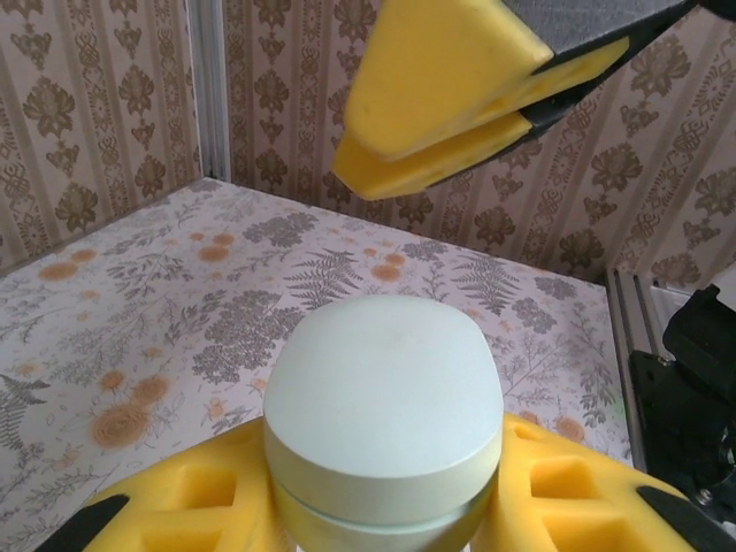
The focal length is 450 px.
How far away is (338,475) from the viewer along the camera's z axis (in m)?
0.06

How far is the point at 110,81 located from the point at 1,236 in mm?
256

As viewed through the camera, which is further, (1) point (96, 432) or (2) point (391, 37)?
(1) point (96, 432)

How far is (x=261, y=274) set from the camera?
58.7 centimetres

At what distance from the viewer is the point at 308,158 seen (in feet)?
2.65

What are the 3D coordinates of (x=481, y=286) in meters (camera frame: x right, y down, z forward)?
(0.153, 0.014, 0.626)

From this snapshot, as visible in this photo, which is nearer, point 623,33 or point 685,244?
point 623,33

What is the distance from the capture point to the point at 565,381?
48.9cm

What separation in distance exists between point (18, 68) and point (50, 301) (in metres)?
0.27

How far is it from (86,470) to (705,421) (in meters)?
0.53

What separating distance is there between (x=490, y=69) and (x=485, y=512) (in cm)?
7.6

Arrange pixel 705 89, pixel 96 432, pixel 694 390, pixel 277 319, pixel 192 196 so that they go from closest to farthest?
1. pixel 96 432
2. pixel 694 390
3. pixel 277 319
4. pixel 705 89
5. pixel 192 196

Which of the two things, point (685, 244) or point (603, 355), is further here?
point (685, 244)

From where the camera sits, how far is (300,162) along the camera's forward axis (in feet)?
2.68

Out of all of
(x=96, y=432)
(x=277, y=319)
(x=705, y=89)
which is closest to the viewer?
(x=96, y=432)

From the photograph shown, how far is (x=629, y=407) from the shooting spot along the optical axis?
0.47 meters

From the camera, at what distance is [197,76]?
771 mm

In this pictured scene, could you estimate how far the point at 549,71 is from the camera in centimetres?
8.8

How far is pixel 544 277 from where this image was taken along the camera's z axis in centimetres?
66.8

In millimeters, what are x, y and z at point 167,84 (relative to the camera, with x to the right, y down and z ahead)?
(-333, -313, 722)

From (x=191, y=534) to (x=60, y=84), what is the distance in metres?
0.69

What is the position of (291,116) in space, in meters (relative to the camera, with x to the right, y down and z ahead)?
(-0.140, -0.279, 0.780)

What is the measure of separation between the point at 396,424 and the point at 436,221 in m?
0.73
